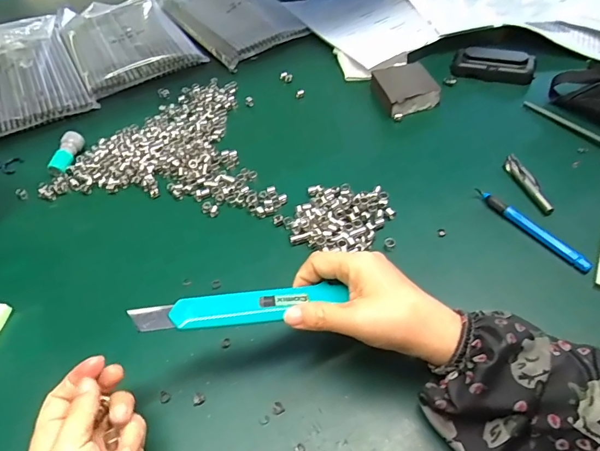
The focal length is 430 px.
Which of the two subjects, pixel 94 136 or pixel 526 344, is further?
pixel 94 136

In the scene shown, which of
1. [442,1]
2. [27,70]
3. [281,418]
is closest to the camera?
[281,418]

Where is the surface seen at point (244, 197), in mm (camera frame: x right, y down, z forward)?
(-62, -31, 483)

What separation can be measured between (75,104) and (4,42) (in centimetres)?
22.3

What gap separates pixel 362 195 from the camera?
46.0 cm

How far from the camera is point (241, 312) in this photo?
30.6 centimetres

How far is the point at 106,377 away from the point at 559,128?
1.823 feet

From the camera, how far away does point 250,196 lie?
18.99 inches

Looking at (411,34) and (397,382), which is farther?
(411,34)

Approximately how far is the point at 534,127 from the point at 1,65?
80.9 centimetres

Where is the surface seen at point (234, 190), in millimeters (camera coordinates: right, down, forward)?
(-74, -40, 492)

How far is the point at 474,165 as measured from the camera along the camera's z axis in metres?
0.513

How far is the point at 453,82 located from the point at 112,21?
0.618 m

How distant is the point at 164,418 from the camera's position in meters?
0.338

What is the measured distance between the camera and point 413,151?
541 millimetres

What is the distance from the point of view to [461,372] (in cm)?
28.0

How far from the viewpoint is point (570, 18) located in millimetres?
745

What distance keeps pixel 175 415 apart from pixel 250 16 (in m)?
0.672

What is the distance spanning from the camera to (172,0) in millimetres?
838

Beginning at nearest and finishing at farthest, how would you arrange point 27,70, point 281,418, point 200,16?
point 281,418 → point 27,70 → point 200,16

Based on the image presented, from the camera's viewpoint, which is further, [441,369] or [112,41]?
[112,41]

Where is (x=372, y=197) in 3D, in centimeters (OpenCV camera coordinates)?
(7.8, -3.0, 46.6)

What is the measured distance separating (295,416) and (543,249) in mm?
280
